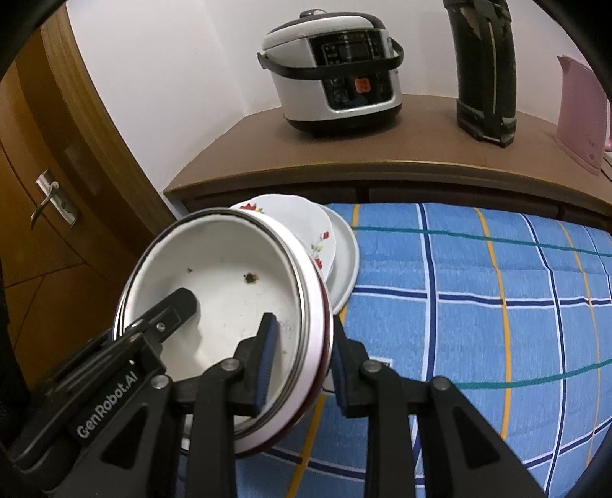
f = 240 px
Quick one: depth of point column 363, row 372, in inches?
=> 2.9 inches
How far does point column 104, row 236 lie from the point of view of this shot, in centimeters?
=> 42.6 centimeters
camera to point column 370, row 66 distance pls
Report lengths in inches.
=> 8.5 inches
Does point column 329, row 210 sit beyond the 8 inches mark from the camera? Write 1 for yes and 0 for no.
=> 1
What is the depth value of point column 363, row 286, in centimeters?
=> 20.7 centimeters
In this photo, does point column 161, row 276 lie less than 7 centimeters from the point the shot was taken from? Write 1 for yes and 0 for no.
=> 0
